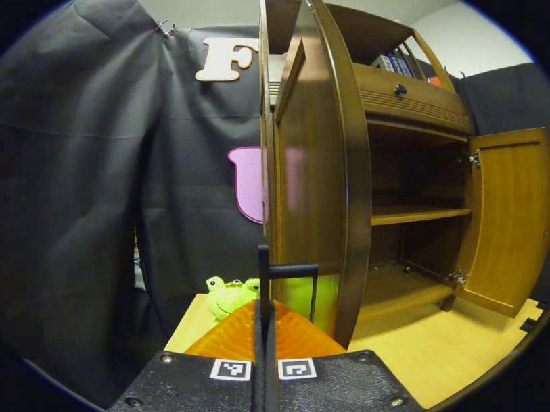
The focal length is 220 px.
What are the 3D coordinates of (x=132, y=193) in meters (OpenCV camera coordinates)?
(-0.346, -0.034, 0.444)

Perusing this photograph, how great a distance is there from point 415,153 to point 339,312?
75.2cm

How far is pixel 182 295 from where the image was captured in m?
0.652

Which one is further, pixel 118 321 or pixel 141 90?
pixel 141 90

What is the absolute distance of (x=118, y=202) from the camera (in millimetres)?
400

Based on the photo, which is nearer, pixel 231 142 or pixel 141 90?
pixel 141 90

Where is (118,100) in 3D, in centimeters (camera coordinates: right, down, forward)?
(-40.2, -31.5, 38.8)

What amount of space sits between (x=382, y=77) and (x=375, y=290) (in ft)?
2.111

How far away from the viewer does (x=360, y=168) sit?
4.60 inches

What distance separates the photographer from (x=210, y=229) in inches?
27.81

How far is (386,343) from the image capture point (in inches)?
14.90

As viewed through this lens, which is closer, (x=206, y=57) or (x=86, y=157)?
(x=86, y=157)

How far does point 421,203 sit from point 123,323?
3.237 ft

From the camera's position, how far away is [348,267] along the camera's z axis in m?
0.117

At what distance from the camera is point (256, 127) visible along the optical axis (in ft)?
2.223

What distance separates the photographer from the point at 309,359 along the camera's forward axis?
0.210 feet

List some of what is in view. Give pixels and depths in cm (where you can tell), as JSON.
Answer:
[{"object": "green plush frog", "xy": [230, 294], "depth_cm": 42.7}, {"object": "light wood table", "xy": [440, 363]}, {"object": "black cloth wall", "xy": [67, 194]}]

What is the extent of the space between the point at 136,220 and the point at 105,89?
1.387 ft
